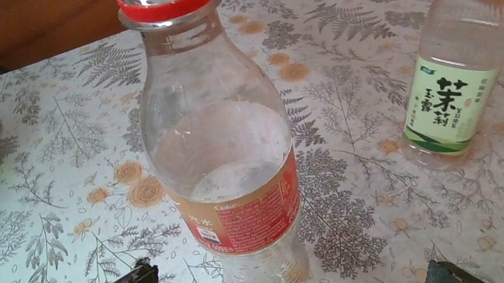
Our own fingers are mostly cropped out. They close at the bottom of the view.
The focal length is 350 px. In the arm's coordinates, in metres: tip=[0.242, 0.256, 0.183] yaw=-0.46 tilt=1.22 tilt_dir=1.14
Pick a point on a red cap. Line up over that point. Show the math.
Red cap: at (180, 7)
Going straight down, the gripper lands: below the image
Error right in the image ≈ -0.026 m
Error up in the image ≈ 0.056 m
Image right, in the arm's axes = (cos(yaw), sin(yaw)) = (cos(-0.46), sin(-0.46)) = (0.896, -0.444)
Image up, in the arm's axes = (-sin(yaw), cos(yaw)) = (0.444, 0.896)
Move = error right × image right + error up × image up = -0.026 × (0.896, -0.444) + 0.056 × (0.444, 0.896) = (0.002, 0.062) m
New position = tip + move = (0.242, 0.256) + (0.002, 0.062) = (0.244, 0.318) m
Distance to move = √(0.002² + 0.062²) = 0.062 m
Lined up before the move (within 0.02 m)? 0.062 ≥ 0.02, so no
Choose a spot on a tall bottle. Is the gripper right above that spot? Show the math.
Tall bottle: at (216, 124)
Going straight down, the gripper lands: below the image
Error right in the image ≈ -0.025 m
Error up in the image ≈ 0.052 m
Image right, in the arm's axes = (cos(yaw), sin(yaw)) = (cos(-0.46), sin(-0.46)) = (0.896, -0.444)
Image up, in the arm's axes = (-sin(yaw), cos(yaw)) = (0.444, 0.896)
Move = error right × image right + error up × image up = -0.025 × (0.896, -0.444) + 0.052 × (0.444, 0.896) = (0.001, 0.058) m
New position = tip + move = (0.242, 0.256) + (0.001, 0.058) = (0.243, 0.314) m
Distance to move = √(0.001² + 0.058²) = 0.058 m
Lined up (within 0.02 m)? 0.058 ≥ 0.02, so no
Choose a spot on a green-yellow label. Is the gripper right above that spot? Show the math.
Green-yellow label: at (448, 96)
Going straight down, the gripper lands: below the image
Error right in the image ≈ 0.117 m
Error up in the image ≈ 0.175 m
Image right, in the arm's axes = (cos(yaw), sin(yaw)) = (cos(-0.46), sin(-0.46)) = (0.896, -0.444)
Image up, in the arm's axes = (-sin(yaw), cos(yaw)) = (0.444, 0.896)
Move = error right × image right + error up × image up = 0.117 × (0.896, -0.444) + 0.175 × (0.444, 0.896) = (0.183, 0.105) m
New position = tip + move = (0.242, 0.256) + (0.183, 0.105) = (0.425, 0.361) m
Distance to move = √(0.183² + 0.105²) = 0.211 m
Lined up (within 0.02 m)? 0.211 ≥ 0.02, so no
